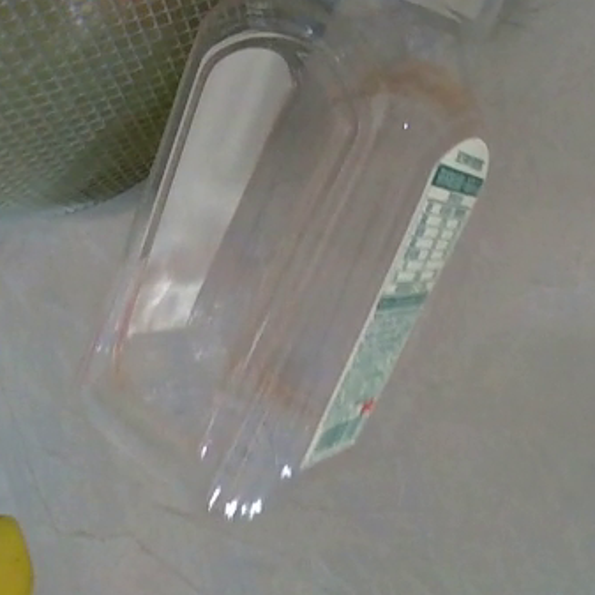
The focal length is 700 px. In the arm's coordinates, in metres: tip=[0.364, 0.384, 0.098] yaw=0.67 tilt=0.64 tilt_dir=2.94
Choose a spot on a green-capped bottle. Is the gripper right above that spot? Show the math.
Green-capped bottle: at (320, 173)
Where the gripper would land: (518, 437)
Gap right in the image ≈ -0.039 m
Gap up in the image ≈ 0.062 m
Image right, in the arm's axes = (cos(yaw), sin(yaw)) = (cos(0.67), sin(0.67)) = (0.784, 0.621)
Image up, in the arm's axes = (-sin(yaw), cos(yaw)) = (-0.621, 0.784)
Move = gap right × image right + gap up × image up = -0.039 × (0.784, 0.621) + 0.062 × (-0.621, 0.784) = (-0.069, 0.024) m
Target = tip + move = (0.364, 0.384) + (-0.069, 0.024) = (0.295, 0.408) m
Length of the move = √((-0.069)² + 0.024²) = 0.073 m
Lined up (within 0.02 m)? 0.073 ≥ 0.02, so no
